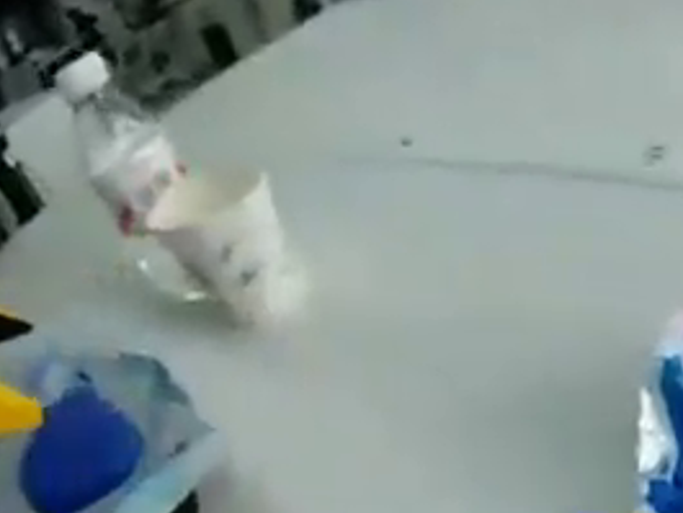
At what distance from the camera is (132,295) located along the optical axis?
406 mm

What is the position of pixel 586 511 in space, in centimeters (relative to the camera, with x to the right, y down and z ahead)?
(9.1, 9.3, 17.1)

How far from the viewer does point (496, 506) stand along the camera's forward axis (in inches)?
7.35

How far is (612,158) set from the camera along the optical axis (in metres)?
0.334

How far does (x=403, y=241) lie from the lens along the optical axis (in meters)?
0.341

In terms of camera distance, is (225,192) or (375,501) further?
(225,192)

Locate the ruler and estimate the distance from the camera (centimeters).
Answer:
(552, 163), 35.1 centimeters

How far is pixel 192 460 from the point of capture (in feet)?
0.640

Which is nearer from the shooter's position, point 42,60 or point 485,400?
point 485,400

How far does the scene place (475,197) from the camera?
352 mm

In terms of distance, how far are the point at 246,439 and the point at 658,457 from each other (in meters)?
0.187

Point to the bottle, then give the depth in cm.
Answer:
(125, 163), 30.3 cm

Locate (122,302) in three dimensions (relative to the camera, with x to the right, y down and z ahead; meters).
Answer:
(-0.172, 0.035, 0.404)

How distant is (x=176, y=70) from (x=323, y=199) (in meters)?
4.749

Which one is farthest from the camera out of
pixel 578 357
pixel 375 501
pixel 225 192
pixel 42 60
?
pixel 42 60

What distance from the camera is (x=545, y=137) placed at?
380 mm

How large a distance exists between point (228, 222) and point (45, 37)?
201.11 inches

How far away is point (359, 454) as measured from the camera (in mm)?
227

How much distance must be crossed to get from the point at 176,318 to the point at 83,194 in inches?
15.82

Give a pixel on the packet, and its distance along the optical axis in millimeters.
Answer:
(86, 444), 236 millimeters
